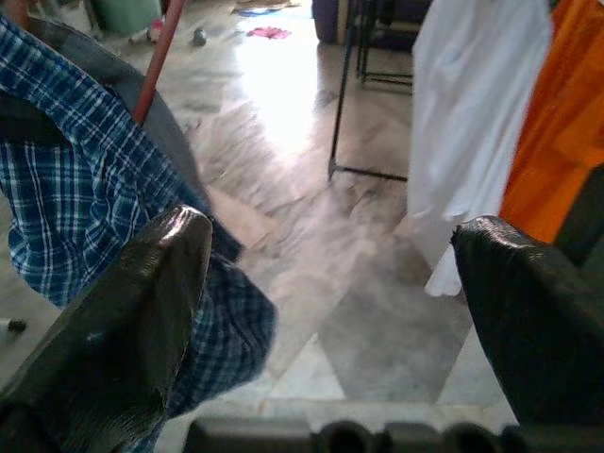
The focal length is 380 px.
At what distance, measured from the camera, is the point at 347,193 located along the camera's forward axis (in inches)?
50.76

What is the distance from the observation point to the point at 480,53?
0.620 meters

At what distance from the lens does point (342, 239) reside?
44.90 inches

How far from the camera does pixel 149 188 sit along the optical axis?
0.248 m

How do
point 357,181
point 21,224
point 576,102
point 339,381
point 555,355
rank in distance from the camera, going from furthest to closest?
1. point 357,181
2. point 339,381
3. point 576,102
4. point 21,224
5. point 555,355

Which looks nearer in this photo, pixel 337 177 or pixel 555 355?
pixel 555 355

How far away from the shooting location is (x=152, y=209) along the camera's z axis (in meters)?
0.250

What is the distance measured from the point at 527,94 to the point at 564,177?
169mm

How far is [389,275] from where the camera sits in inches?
41.20

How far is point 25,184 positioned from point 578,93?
703 mm

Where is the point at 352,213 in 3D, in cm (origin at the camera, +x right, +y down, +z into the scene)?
(16.0, -2.3, 122.0)

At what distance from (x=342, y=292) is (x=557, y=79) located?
64.0cm

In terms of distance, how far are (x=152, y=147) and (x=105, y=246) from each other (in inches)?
2.76

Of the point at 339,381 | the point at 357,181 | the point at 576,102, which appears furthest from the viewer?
the point at 357,181

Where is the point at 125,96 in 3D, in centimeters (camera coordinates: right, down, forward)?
(-11.3, -8.0, 24.8)

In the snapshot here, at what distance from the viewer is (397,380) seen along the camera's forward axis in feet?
2.762

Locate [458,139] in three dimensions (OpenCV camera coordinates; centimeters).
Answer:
(27.0, -14.1, 66.5)

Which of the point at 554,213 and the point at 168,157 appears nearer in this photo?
the point at 168,157

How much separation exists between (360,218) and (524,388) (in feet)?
3.751

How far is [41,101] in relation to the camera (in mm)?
202

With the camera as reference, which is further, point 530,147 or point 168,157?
point 530,147

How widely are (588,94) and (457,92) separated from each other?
18.9 centimetres

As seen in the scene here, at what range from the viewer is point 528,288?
7.1 centimetres
